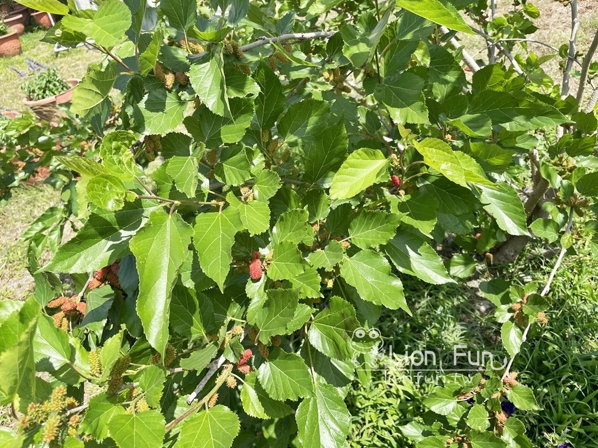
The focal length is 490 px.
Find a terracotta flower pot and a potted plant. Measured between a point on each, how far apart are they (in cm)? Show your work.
Terracotta flower pot: at (51, 103), depth ≈ 291.0 cm
Potted plant: at (45, 90), depth ≈ 289.4 cm
Gap in the image plane ≈ 8.3 cm
Depth gap = 291.0 − 289.4 = 1.6 cm
Distance = √(gap in the image plane² + depth gap²) = √(8.3² + 1.6²) = 8.5 cm
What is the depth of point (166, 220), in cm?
77.3
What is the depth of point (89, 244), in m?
0.786
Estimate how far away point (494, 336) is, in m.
1.598
